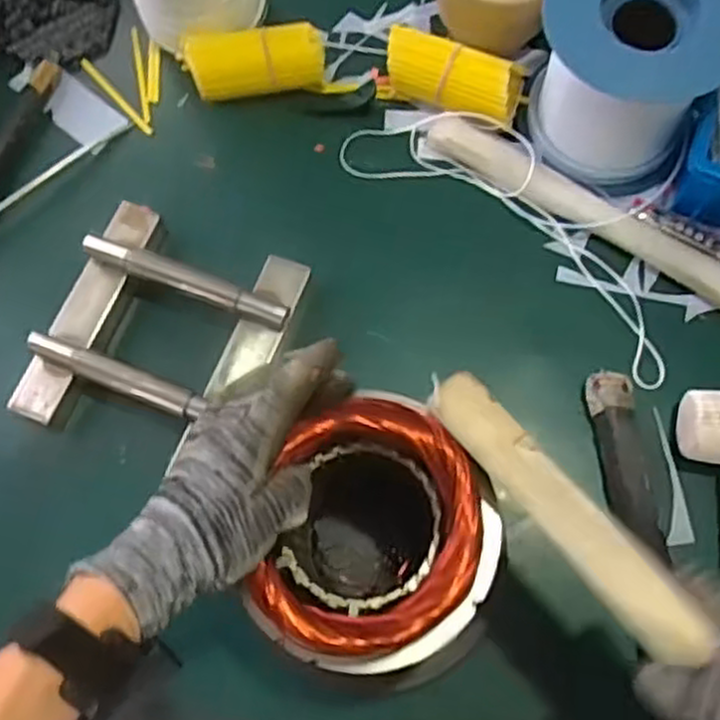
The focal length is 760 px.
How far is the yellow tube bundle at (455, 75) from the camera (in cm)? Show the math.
Edge pixels: (386, 56), (520, 97)
True size: about 12.3 cm
Size in pixels = sqrt((520 - 386)^2 + (97 - 56)^2) = 140 px
Depth = focal length * true size / size in pixels = 760 * 12.3 / 140 = 66.8 cm
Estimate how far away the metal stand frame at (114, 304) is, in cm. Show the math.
Edge pixels: (160, 217), (42, 426)
True size: about 19.2 cm
Size in pixels = sqrt((160 - 42)^2 + (426 - 217)^2) = 240 px
Depth = focal length * true size / size in pixels = 760 * 19.2 / 240 = 60.8 cm
